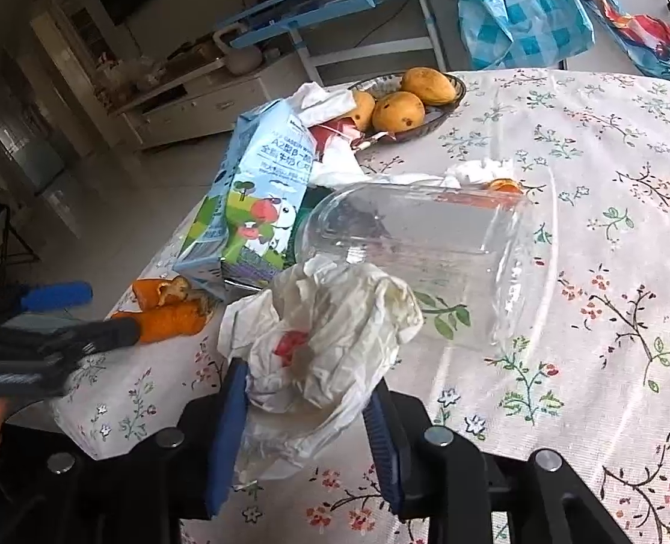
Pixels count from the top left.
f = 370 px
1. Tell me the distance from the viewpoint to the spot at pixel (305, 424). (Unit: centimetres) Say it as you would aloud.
ten centimetres
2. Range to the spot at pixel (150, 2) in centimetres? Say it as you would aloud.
one hundred sixty-two centimetres
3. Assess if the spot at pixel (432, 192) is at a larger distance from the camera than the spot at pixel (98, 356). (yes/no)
no
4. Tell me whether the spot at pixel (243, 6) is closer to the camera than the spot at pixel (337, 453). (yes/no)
no
